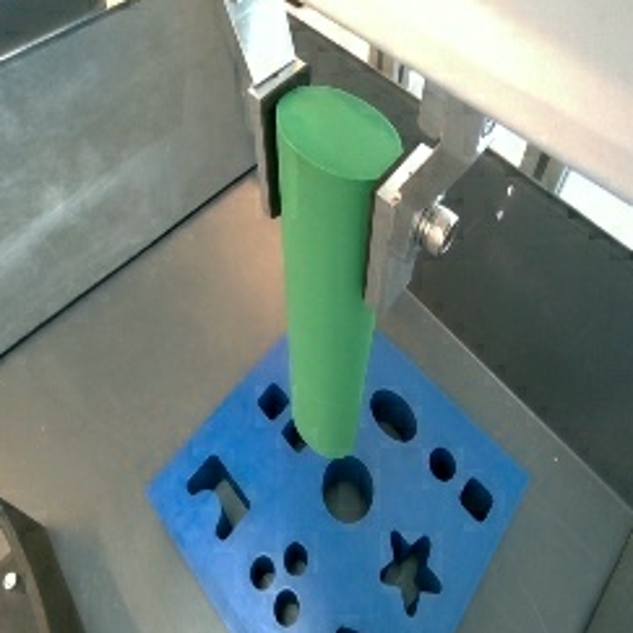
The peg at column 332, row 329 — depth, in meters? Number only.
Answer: 0.150
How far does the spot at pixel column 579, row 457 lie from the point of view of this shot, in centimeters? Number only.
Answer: 39.3
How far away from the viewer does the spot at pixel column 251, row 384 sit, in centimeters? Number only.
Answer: 37.5
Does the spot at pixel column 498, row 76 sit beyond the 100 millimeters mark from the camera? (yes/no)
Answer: No.
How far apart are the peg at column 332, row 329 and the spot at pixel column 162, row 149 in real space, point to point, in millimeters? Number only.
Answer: 457
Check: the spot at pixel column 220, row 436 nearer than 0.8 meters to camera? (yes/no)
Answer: Yes.
